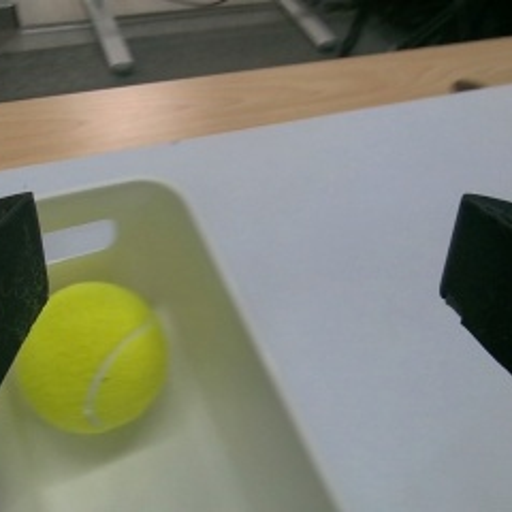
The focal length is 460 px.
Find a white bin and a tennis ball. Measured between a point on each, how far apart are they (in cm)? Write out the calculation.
White bin: at (265, 425), depth ≈ 17.3 cm
Tennis ball: at (92, 357), depth ≈ 19.1 cm
Difference across the image ≈ 7.3 cm
Depth difference = 19.1 - 17.3 = 1.8 cm
Distance = √(difference across the image² + depth difference²) = √(7.3² + 1.8²) = 7.5 cm
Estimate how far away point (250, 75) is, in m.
0.456
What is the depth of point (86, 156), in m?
0.334
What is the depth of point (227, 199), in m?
0.328
